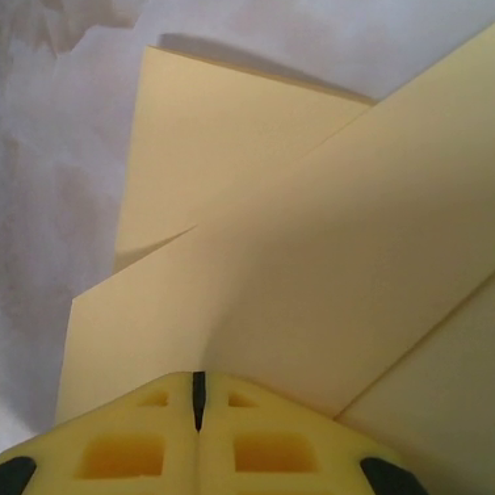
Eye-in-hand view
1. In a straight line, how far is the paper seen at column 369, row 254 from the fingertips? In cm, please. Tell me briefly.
The distance separating the paper seen at column 369, row 254 from the fingertips is 4.3cm.
